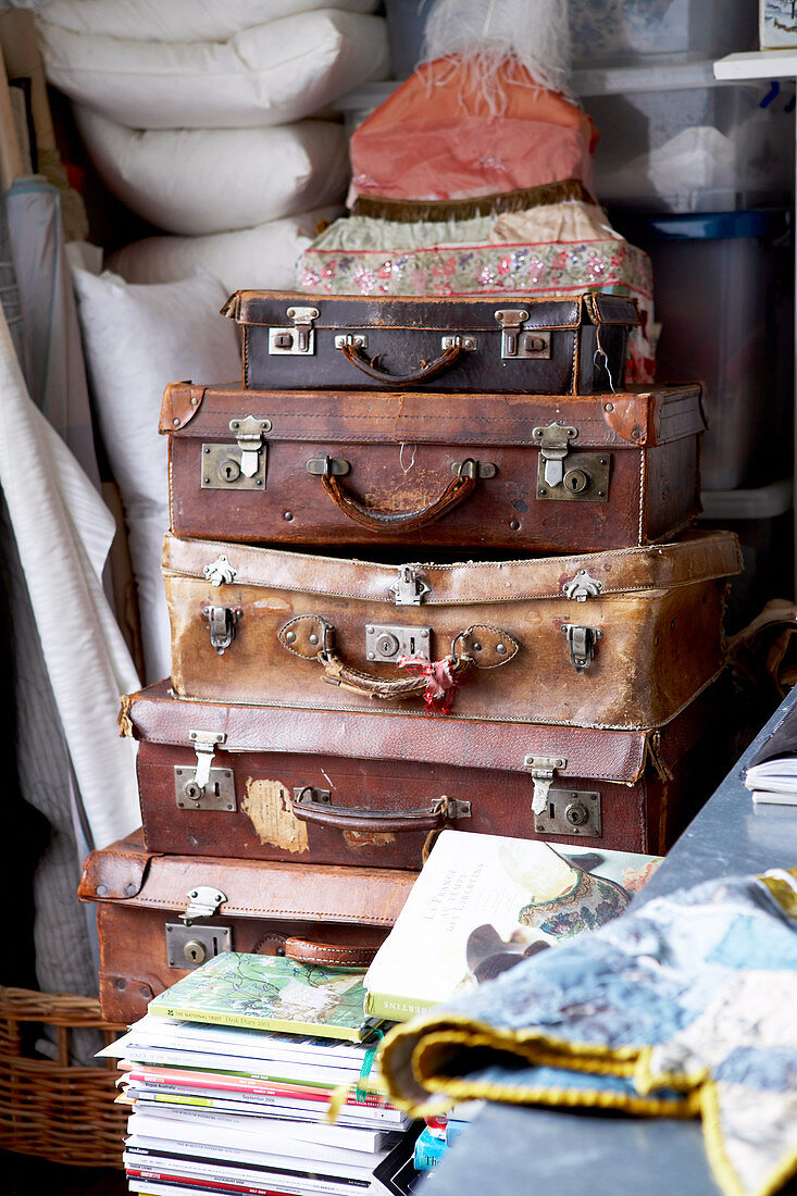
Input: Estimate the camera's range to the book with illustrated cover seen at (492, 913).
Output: Approx. 1.70 m.
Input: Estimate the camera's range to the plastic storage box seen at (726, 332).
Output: Approx. 2.40 m.
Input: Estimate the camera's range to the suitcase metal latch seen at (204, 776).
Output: Approx. 2.03 m.
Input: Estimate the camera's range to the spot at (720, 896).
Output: Approx. 1.31 m.
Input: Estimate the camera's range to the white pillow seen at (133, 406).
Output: Approx. 2.40 m.
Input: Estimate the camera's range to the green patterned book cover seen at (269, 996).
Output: Approx. 1.86 m.
